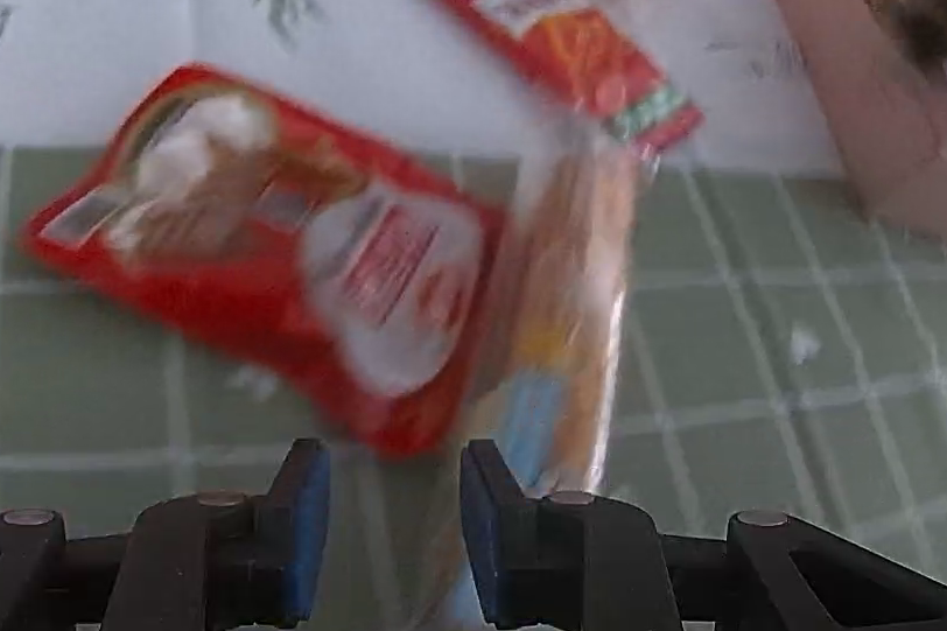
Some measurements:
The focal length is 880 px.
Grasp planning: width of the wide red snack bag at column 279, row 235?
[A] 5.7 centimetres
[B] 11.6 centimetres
B
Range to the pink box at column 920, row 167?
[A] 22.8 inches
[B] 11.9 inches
B
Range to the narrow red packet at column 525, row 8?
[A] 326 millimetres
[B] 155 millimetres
A
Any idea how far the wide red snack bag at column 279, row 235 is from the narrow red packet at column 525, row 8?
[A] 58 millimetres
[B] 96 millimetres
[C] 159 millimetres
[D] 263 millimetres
C
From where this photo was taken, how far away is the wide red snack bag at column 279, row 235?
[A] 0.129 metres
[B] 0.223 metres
B
